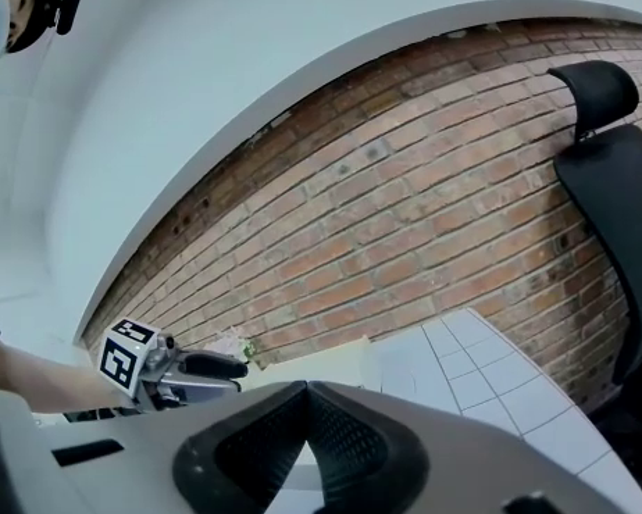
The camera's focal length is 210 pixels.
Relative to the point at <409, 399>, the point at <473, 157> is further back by 7.1 inches.
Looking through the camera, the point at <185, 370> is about 9.3 inches away.
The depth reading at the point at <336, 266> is 22.3 inches.
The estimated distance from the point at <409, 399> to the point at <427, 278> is 12.3 inches.
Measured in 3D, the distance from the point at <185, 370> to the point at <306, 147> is 23.5 inches.
